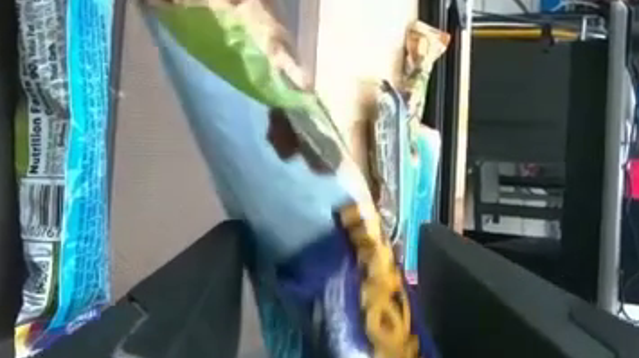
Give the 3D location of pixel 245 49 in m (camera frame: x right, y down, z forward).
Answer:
(-0.012, -0.021, 0.091)

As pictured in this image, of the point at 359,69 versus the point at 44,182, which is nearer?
the point at 44,182

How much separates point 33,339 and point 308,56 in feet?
0.745

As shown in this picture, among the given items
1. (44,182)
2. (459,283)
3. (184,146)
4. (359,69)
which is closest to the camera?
(459,283)

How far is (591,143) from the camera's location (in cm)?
79.5

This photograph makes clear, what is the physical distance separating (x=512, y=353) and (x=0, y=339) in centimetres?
17.1

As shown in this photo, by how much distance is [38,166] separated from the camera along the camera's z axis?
6.80 inches

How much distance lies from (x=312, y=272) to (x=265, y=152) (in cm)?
2.0

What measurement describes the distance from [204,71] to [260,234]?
0.092 ft

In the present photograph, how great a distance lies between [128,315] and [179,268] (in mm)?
15

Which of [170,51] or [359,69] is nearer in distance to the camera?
[170,51]

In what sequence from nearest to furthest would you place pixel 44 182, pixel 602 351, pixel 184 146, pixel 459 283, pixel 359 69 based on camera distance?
pixel 602 351 < pixel 459 283 < pixel 44 182 < pixel 184 146 < pixel 359 69

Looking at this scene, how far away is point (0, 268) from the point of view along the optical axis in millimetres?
181

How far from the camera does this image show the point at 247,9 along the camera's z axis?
9.3 cm

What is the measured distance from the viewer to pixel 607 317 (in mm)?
73

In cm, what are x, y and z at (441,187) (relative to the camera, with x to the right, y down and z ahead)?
(11.4, 0.8, 56.0)

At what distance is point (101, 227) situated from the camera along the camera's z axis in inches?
7.37

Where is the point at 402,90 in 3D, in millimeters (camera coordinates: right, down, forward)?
(66, -71, 472)

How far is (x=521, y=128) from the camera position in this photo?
5.929ft

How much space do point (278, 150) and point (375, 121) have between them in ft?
1.103

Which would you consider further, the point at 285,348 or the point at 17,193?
the point at 17,193

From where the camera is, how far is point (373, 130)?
434 millimetres

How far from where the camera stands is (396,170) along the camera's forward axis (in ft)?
1.395
